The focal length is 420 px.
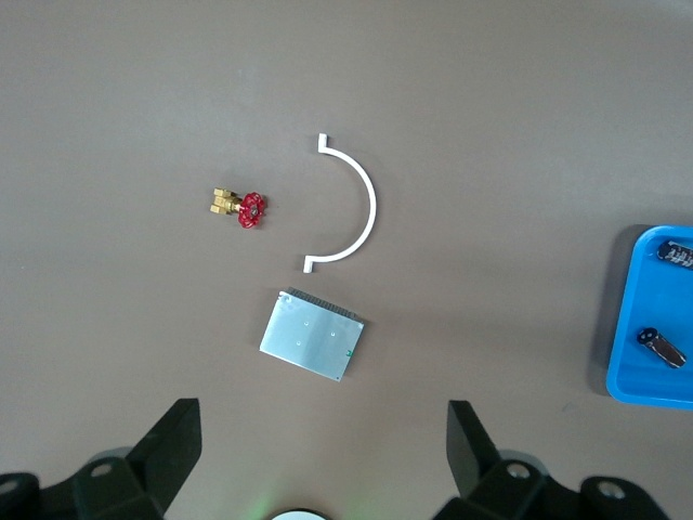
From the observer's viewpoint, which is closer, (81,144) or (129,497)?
(129,497)

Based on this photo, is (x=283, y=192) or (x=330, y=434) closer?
(x=283, y=192)

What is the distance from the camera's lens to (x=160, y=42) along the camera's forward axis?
1.930 ft

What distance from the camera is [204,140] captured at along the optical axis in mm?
608

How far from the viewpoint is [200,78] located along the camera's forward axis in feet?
1.948

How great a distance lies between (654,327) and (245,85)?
693mm

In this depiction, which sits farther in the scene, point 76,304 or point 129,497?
point 76,304

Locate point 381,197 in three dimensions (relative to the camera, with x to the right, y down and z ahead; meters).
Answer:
(0.046, -0.097, 0.609)

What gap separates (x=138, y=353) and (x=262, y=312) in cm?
21.9

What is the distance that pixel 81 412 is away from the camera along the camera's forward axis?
0.697 m

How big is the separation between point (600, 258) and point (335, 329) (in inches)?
15.76

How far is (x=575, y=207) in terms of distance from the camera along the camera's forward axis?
0.597 meters

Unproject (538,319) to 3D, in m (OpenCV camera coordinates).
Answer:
(0.283, 0.082, 0.628)

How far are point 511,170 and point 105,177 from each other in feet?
1.959

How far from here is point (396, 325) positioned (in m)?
0.641

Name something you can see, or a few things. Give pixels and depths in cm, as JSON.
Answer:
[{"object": "metal box", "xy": [312, 335], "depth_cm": 61.6}]

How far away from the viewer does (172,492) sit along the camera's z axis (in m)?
0.127

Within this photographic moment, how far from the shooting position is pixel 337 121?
59.4cm
